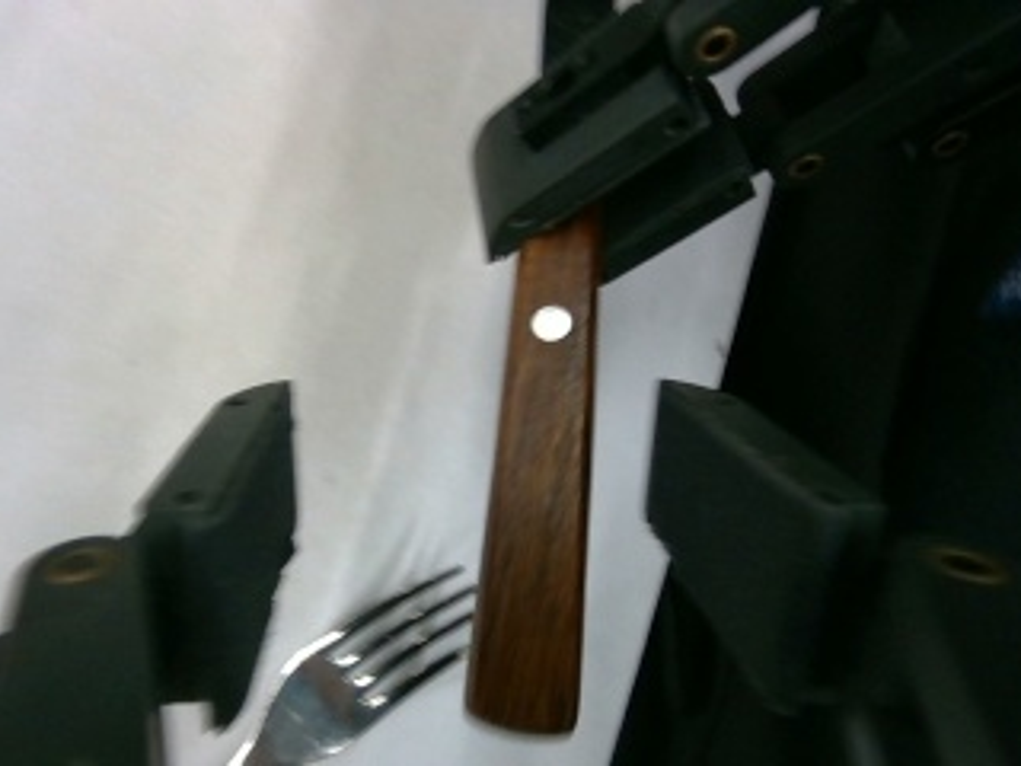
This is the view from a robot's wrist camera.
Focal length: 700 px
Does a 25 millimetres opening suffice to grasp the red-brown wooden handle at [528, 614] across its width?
Yes.

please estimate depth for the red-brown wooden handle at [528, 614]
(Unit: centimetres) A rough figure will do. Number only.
10

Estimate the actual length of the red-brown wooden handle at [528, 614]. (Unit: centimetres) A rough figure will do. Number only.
8

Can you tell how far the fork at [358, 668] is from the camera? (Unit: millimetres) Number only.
166

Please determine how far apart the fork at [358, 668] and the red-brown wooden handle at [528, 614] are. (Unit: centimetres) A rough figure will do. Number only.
8

